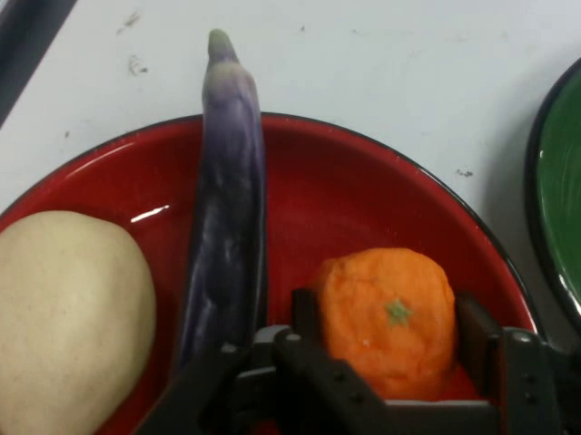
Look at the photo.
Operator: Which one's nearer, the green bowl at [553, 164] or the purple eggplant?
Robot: The purple eggplant.
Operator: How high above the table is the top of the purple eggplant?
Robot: 6.3 cm.
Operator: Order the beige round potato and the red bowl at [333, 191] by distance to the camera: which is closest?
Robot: The beige round potato.
